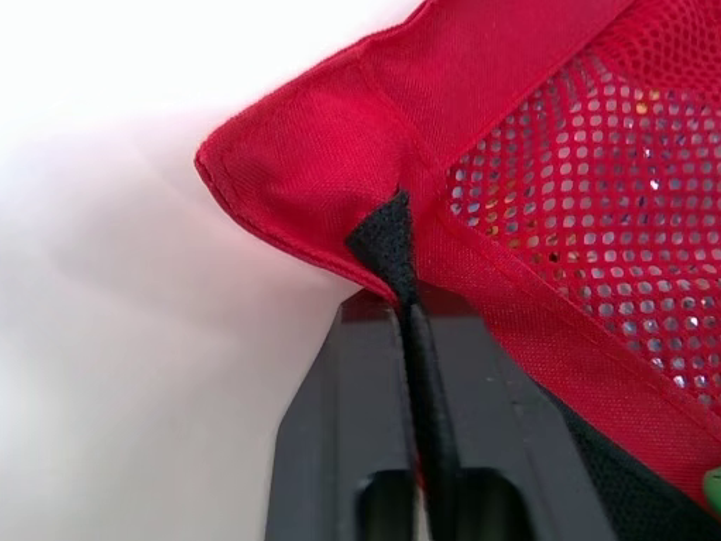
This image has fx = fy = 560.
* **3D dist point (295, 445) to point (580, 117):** 9.7 centimeters.
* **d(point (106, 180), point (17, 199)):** 1.6 centimeters.
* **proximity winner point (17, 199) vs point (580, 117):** Point (17, 199).
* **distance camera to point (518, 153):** 11.5 centimeters.
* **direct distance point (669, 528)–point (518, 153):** 7.4 centimeters.
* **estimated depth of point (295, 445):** 6.2 centimeters.
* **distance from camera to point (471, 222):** 10.9 centimeters.
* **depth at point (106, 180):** 10.1 centimeters.
